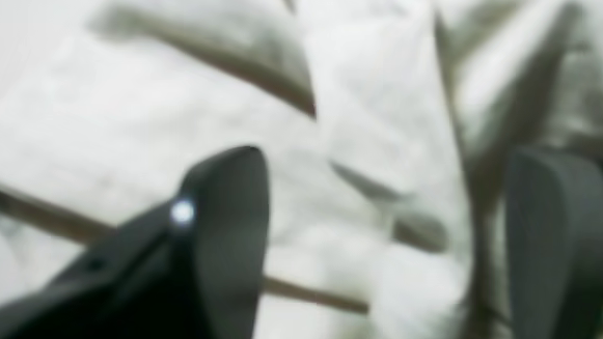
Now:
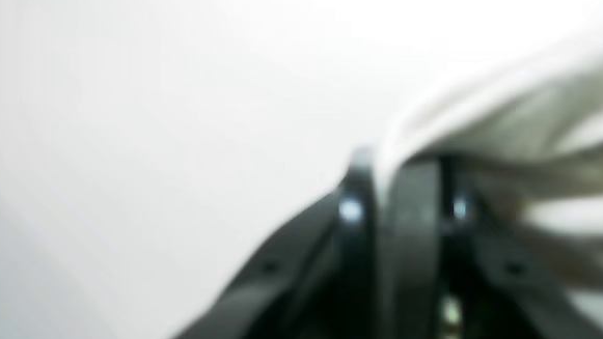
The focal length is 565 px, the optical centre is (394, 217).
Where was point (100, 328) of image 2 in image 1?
out of view
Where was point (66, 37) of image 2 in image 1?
out of view
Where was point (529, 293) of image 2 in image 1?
on the gripper
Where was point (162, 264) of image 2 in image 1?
out of view
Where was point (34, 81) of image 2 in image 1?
out of view
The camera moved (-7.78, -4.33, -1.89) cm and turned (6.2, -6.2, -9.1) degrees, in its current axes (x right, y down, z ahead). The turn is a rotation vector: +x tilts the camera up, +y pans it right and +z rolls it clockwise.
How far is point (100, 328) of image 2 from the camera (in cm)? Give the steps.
In image 1: out of view, so can't triangulate
Estimated depth ≈ 23.7 cm
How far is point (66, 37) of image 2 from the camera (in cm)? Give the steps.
In image 1: out of view, so can't triangulate
Estimated depth ≈ 24.1 cm
